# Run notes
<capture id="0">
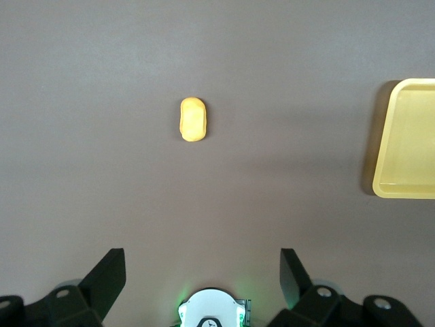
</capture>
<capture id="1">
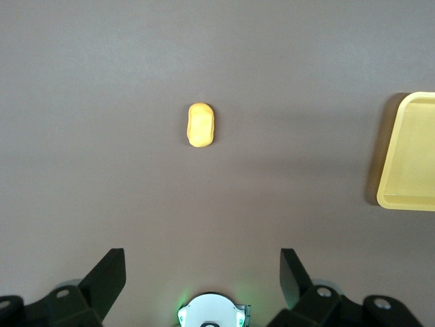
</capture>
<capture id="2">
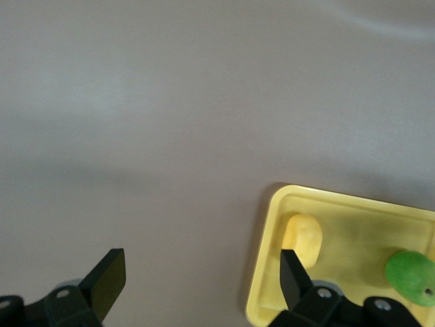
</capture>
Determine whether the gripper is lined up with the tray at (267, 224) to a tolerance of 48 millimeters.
No.
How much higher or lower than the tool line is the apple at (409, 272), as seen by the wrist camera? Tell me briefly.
Just 122 millimeters down.
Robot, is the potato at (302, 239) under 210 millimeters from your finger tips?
No.
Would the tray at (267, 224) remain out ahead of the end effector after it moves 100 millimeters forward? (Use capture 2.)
Yes.
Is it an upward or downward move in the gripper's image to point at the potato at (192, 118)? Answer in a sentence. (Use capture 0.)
Nudge it up.
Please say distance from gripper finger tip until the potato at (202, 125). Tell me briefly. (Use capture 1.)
Roughly 404 millimeters.
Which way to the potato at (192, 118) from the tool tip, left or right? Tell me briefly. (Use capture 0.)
Confirmed: left.
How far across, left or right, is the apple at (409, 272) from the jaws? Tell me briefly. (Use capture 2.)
Roughly 304 millimeters to the right.
